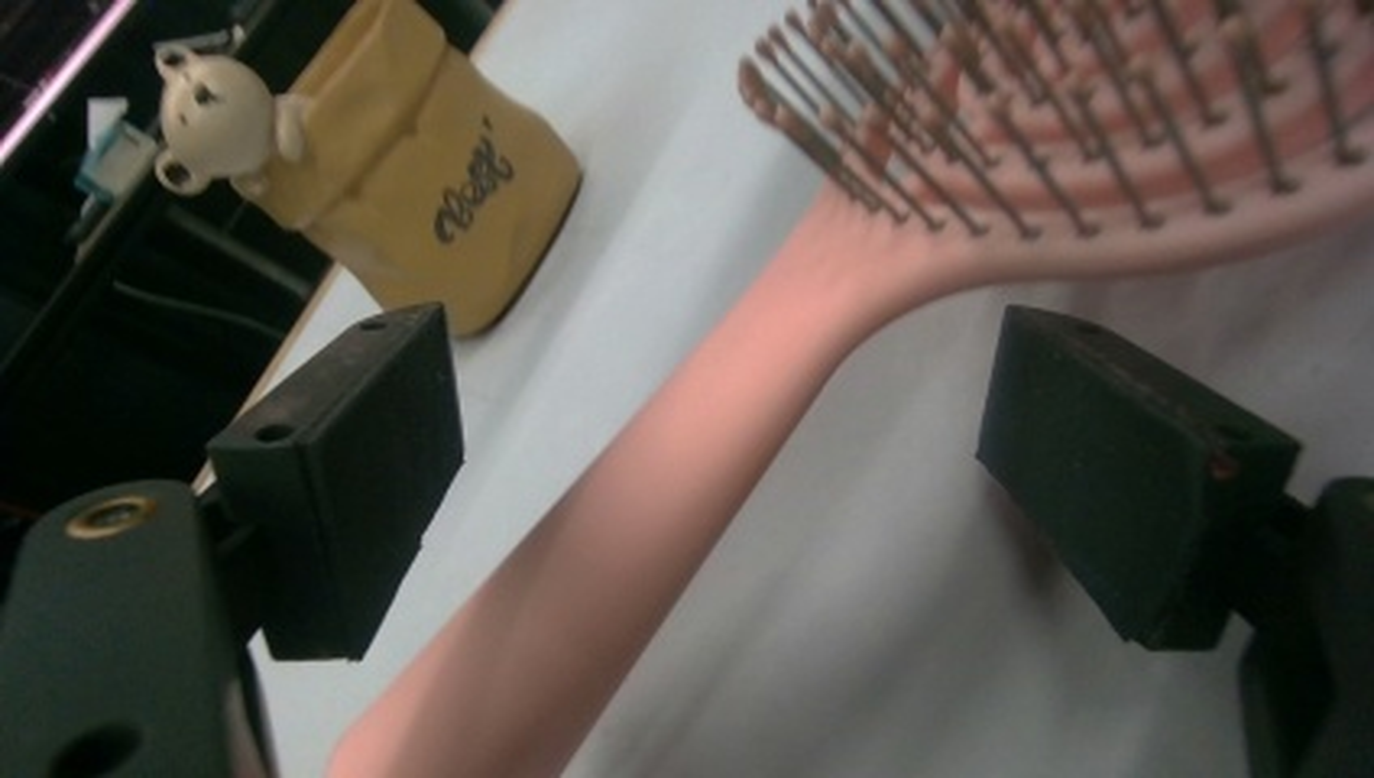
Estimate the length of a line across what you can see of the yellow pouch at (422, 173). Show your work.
Real size ≈ 9.7 cm
Opposite edges: (301, 77), (535, 262)
Size in pixels = √((535 - 301)² + (262 - 77)²) = 298 px
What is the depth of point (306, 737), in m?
0.19
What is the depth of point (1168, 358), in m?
0.10
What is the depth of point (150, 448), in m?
1.44
